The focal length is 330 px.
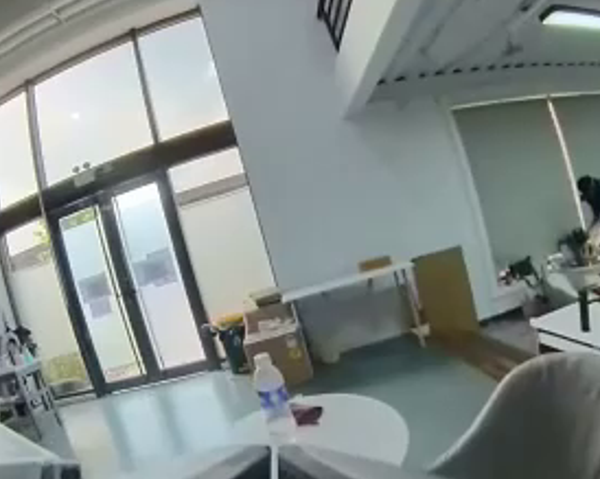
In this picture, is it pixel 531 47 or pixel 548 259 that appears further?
pixel 548 259

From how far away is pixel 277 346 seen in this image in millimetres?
2585

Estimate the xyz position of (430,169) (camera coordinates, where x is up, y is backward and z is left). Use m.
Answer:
(0.789, -3.566, -1.440)

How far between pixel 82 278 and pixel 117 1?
11.324 feet

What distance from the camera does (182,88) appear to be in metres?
3.63

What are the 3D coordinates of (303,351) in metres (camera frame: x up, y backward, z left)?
(-0.919, -2.607, -0.037)

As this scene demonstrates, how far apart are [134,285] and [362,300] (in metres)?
2.53

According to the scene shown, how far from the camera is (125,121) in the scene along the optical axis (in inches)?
140.82

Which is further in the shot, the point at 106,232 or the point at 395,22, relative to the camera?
the point at 106,232

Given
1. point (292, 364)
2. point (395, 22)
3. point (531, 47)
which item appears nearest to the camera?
point (395, 22)

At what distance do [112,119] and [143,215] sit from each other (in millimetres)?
1300

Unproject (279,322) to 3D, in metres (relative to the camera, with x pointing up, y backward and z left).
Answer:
(-0.745, -2.869, 0.181)

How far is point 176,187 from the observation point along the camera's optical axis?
3546 millimetres

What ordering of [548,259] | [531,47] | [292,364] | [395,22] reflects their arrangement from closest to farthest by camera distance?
[395,22] < [292,364] < [531,47] < [548,259]

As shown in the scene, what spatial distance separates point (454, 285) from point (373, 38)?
2.58 metres

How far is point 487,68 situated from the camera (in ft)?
11.99

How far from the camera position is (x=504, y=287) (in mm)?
3646

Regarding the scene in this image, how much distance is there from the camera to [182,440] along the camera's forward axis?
6.539 ft

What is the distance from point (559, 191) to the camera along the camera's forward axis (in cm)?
389.2

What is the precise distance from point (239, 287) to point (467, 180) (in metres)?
2.85

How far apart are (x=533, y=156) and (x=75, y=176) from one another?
5748 mm

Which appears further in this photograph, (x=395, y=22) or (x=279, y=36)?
(x=279, y=36)

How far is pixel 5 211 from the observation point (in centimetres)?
334.3
